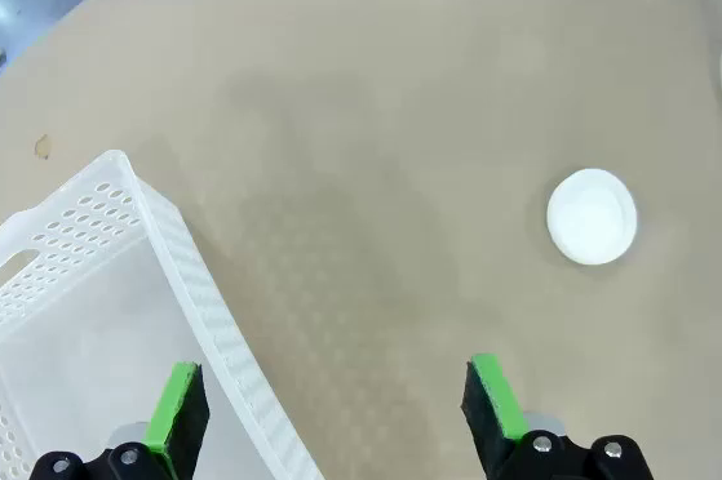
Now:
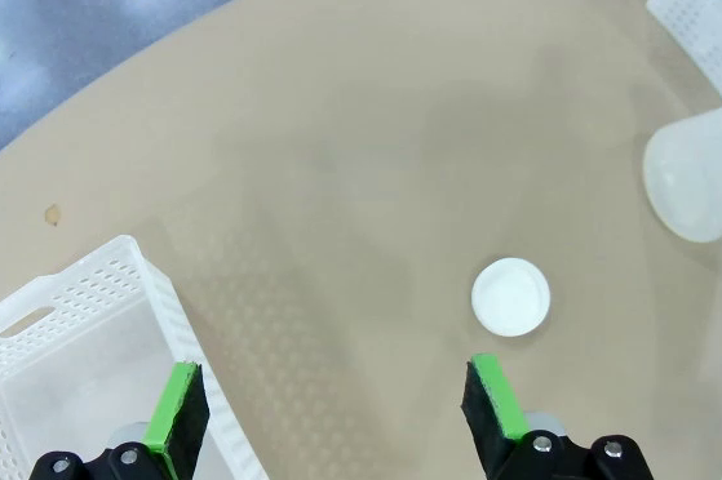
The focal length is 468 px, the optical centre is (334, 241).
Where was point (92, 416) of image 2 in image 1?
[94, 377]
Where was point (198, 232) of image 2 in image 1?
[209, 150]
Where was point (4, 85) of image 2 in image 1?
[13, 42]
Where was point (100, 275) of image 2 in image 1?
[88, 205]
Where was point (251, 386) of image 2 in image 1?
[279, 333]
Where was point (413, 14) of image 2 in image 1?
out of view
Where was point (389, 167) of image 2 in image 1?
[438, 62]
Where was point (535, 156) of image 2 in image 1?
[605, 54]
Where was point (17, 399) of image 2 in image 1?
[12, 363]
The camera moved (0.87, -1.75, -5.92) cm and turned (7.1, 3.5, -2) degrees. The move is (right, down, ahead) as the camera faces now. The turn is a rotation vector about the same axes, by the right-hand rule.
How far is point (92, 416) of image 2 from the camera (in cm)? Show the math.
Match in image 1: (94, 377)
Lens distortion: too large to triangulate
Depth by eye ≈ 29.7 cm
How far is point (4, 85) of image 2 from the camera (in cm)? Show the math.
Match in image 1: (13, 42)
Lens distortion: too large to triangulate
Depth by eye ≈ 140.6 cm
